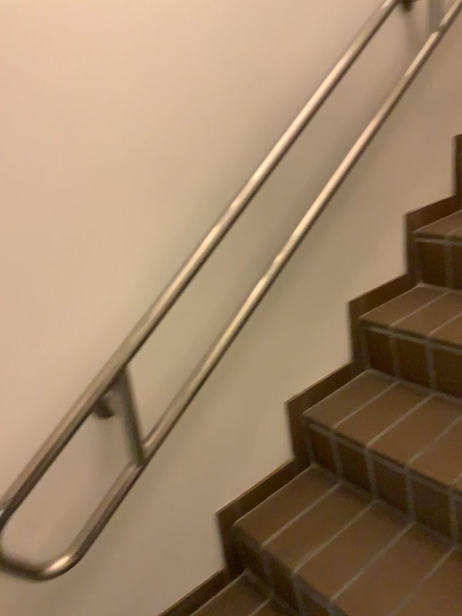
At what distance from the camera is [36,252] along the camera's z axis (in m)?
0.87

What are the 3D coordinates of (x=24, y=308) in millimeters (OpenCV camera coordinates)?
(-351, 12, 880)

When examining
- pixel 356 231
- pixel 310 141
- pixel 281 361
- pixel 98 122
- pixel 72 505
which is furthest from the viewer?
pixel 356 231

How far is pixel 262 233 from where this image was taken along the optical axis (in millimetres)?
1199

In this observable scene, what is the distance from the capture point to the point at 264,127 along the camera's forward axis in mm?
1148

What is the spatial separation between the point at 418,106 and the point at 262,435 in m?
1.07

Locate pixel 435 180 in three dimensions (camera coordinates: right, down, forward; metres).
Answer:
(0.66, -0.39, 1.67)

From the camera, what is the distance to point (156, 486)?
45.3 inches

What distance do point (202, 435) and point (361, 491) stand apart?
0.45 m

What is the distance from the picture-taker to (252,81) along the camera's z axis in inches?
43.3

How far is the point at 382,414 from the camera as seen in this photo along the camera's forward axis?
1349 millimetres

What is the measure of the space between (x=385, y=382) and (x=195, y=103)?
928 mm

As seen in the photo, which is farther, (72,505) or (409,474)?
(409,474)

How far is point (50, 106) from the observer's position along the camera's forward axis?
2.77 feet

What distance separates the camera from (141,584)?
1175 mm

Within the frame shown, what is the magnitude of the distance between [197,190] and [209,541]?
86cm

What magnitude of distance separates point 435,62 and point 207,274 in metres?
1.02

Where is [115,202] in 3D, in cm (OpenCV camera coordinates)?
(-21, -18, 95)

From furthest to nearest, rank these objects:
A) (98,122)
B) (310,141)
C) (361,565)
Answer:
(310,141), (361,565), (98,122)

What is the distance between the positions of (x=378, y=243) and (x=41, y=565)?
1180 mm

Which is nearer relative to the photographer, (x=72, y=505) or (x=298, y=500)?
(x=72, y=505)

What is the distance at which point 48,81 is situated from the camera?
83 centimetres

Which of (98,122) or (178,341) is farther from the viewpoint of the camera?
(178,341)
